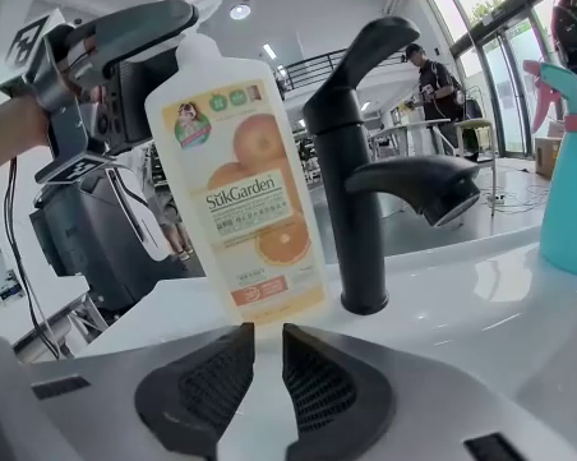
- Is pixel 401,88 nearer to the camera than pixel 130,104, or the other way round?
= pixel 130,104
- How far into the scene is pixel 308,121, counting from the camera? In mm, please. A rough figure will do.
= 134
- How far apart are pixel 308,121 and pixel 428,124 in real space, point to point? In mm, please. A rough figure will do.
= 1917
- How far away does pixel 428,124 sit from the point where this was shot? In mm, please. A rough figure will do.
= 1374
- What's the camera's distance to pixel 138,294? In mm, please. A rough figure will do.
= 1033
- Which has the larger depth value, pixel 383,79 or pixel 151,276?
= pixel 383,79
